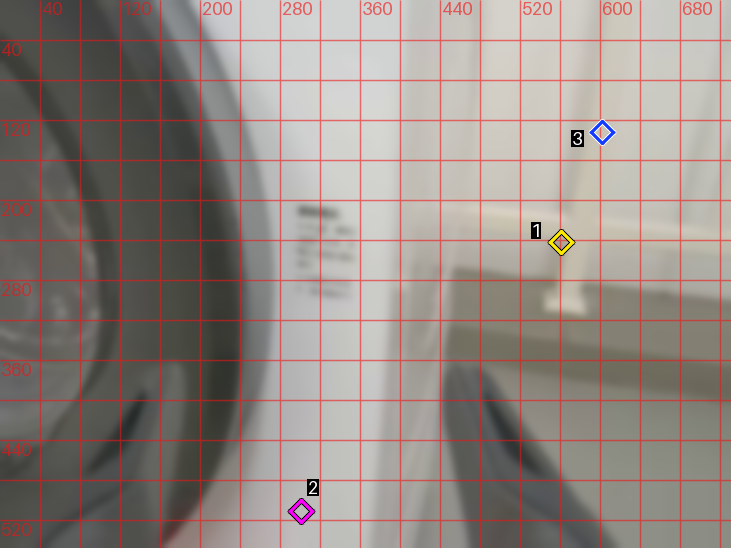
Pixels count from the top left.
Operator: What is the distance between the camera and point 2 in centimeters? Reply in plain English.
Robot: About 39.6 cm.
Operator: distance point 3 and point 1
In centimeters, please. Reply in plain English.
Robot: Just about 26.4 cm.
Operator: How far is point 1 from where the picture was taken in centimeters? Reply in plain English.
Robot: It's 136.5 cm away.
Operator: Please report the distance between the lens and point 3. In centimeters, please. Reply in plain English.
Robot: Depth: 116.7 cm.
